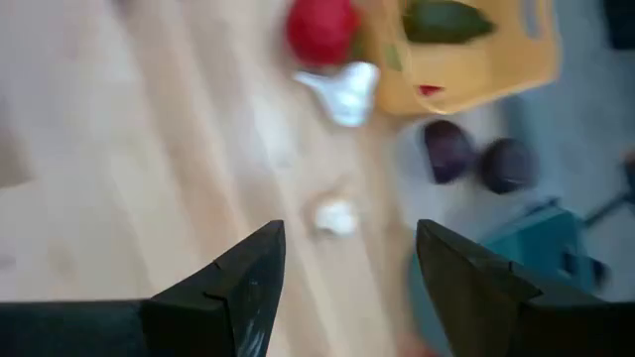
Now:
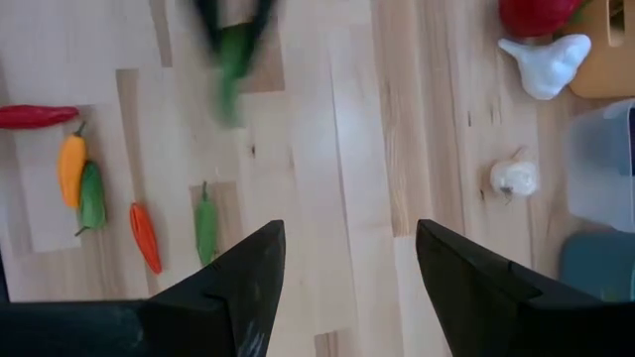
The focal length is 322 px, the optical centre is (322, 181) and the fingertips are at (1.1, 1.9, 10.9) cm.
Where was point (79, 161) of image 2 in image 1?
out of view
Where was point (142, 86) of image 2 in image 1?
out of view
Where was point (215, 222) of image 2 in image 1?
out of view
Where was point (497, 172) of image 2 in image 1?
[320, 212]
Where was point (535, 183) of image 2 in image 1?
[357, 217]
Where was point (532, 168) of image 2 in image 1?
[351, 202]
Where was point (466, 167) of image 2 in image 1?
[288, 211]
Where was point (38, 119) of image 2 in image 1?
out of view
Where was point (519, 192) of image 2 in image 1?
[340, 231]
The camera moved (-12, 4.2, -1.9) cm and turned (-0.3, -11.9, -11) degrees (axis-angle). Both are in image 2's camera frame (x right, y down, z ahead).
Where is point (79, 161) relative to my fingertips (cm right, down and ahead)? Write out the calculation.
Same point in image 1: out of view, so can't triangulate
Estimated depth ~ 24.1 cm
Right of the camera ~ -18.5 cm
Down from the camera ~ -1.5 cm
Offset = (right, down, depth) - fingertips = (-18.5, -1.5, 24.1) - (1.1, 1.9, 10.9) = (-19.6, -3.4, 13.2) cm
Is that point where the fingertips would close? no
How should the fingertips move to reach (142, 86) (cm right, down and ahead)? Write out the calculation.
Same point in image 1: out of view, so can't triangulate
Estimated depth ~ 25.7 cm
Right of the camera ~ -14.6 cm
Down from the camera ~ -7.7 cm
Offset = (right, down, depth) - fingertips = (-14.6, -7.7, 25.7) - (1.1, 1.9, 10.9) = (-15.7, -9.6, 14.8) cm
Is that point where the fingertips would close? no
